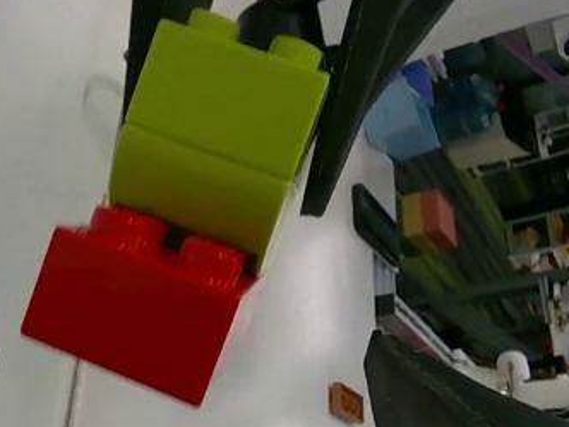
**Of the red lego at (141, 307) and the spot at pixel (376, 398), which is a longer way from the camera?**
the spot at pixel (376, 398)

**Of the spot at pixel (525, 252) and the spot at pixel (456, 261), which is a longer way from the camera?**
the spot at pixel (525, 252)

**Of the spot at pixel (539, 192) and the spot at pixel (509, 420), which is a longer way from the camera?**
the spot at pixel (539, 192)

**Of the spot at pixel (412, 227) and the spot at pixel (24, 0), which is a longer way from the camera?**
the spot at pixel (412, 227)

